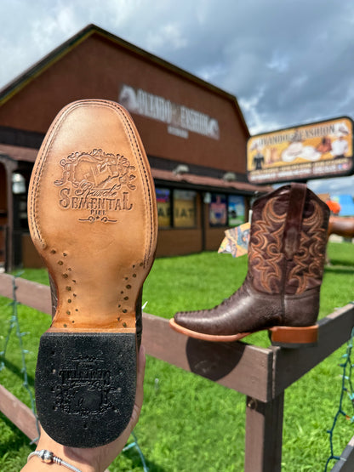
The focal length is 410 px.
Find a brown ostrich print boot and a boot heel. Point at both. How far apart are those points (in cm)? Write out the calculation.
Brown ostrich print boot: pixel (92, 268), depth ≈ 35.4 cm
Boot heel: pixel (86, 386), depth ≈ 31.6 cm
Gap across the image ≈ 8.8 cm
Depth gap = 35.4 − 31.6 = 3.8 cm
Distance = √(gap across the image² + depth gap²) = √(8.8² + 3.8²) = 9.6 cm
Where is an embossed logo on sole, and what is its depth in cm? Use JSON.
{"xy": [96, 184], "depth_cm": 34.5}
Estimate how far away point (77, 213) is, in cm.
34.5
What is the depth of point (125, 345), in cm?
33.0
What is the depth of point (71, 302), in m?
0.354
